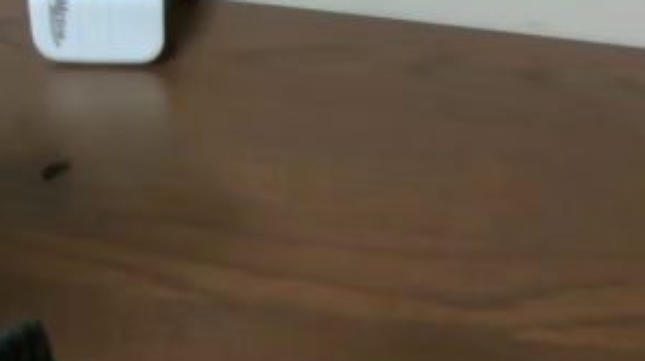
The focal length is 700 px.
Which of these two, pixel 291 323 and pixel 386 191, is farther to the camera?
pixel 386 191

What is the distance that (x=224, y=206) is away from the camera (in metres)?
0.38

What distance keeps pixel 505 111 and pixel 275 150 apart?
163mm

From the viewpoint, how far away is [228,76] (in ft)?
1.63

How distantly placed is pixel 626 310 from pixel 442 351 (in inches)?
3.81

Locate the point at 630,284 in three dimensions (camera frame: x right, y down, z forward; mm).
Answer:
(156, 53, 345)

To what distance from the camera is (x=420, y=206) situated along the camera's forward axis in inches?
15.32

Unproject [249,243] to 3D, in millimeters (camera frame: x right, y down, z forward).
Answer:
(-35, 31, 363)

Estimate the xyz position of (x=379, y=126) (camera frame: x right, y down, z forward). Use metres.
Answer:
(0.038, -0.035, 0.453)

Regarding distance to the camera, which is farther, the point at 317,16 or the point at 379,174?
the point at 317,16

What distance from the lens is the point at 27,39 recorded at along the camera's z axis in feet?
1.74

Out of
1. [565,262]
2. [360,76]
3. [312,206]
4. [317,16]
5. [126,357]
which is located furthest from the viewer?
[317,16]

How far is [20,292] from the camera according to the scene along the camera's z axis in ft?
1.09

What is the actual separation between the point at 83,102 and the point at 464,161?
245mm

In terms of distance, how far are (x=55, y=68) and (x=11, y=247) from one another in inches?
7.18

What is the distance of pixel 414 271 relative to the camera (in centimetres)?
35.0

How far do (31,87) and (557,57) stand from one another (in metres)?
0.39

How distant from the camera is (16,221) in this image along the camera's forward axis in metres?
0.37

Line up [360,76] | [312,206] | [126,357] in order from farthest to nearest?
[360,76]
[312,206]
[126,357]

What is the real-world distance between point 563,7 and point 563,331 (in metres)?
0.32

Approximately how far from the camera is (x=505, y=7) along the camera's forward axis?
55.9cm

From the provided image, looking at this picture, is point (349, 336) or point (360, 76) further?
point (360, 76)

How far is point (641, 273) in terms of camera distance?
0.35m
